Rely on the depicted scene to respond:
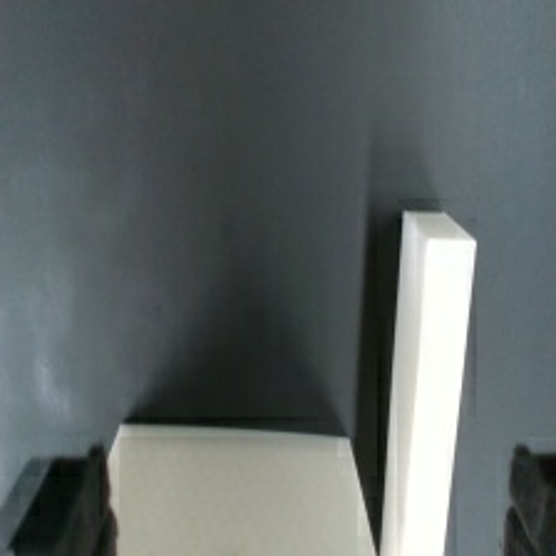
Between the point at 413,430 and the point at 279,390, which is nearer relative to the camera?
the point at 413,430

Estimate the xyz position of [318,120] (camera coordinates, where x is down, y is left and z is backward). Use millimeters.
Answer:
(-40, -17, -182)

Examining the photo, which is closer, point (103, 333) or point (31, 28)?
point (31, 28)

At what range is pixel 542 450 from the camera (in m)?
0.220

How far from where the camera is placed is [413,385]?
17.7cm

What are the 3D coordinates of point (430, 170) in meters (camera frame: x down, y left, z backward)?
(-0.028, -0.071, -0.189)

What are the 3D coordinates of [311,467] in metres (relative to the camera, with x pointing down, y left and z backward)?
(0.054, -0.015, -0.193)

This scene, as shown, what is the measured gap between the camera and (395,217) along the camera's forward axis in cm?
19.2

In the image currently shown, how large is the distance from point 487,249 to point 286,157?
0.105 meters

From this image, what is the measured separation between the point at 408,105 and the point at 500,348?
0.090 m

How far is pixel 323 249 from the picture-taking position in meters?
0.193

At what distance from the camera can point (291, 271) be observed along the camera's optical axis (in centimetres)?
19.4

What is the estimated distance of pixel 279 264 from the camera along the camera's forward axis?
19.3 cm

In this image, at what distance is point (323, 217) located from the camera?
0.190 metres

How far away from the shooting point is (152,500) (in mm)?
173

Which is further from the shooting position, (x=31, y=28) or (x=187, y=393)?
(x=187, y=393)

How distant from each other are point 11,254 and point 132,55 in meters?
0.080

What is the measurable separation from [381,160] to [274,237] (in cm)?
5.5

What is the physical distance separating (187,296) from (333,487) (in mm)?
88

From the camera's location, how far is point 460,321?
16.9cm

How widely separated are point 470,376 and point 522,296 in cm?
3.4
